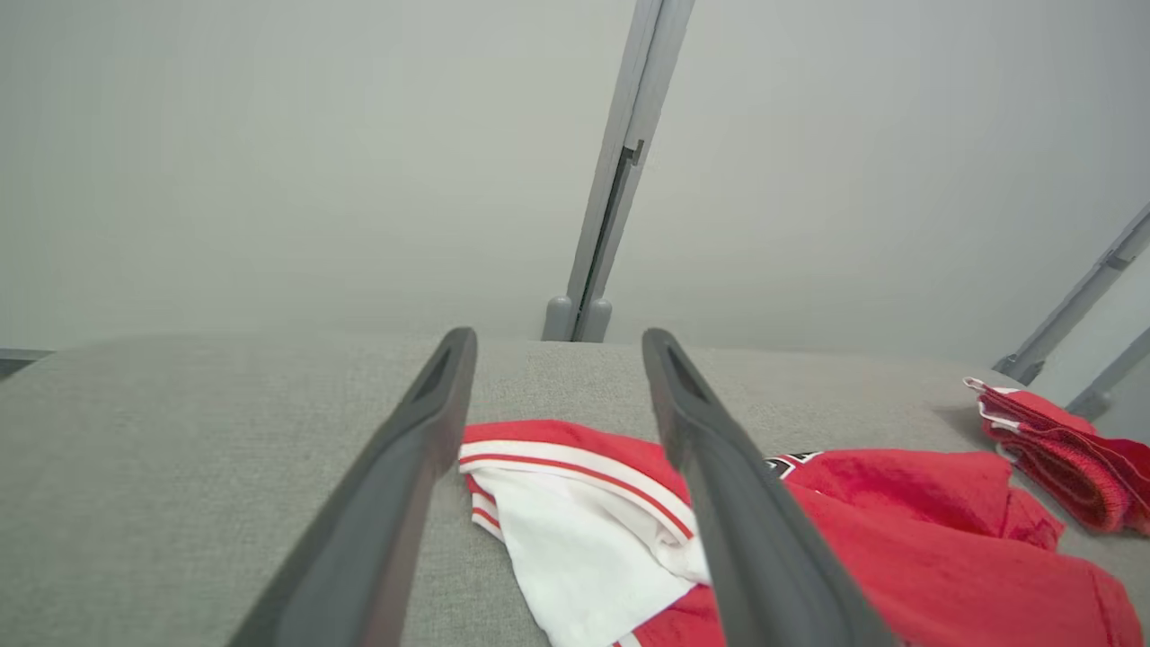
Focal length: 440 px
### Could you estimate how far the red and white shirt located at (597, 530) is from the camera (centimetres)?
23.8 centimetres

